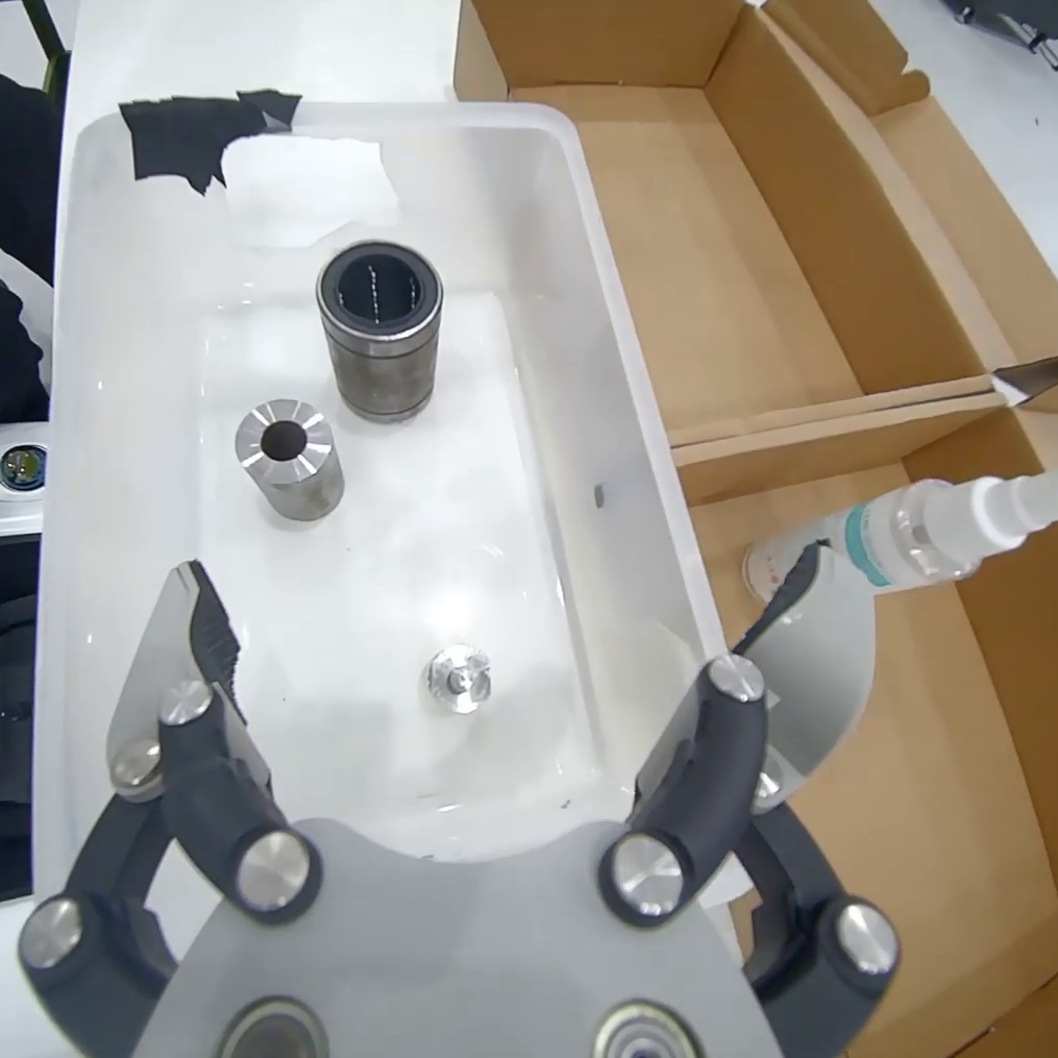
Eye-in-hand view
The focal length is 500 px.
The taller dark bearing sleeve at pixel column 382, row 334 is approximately 0.047 m in width.
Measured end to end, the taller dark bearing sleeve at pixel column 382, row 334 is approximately 0.079 m.
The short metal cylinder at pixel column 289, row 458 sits 0.210 m from the camera.
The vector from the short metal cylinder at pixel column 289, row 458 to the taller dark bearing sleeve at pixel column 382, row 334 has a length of 0.065 m.
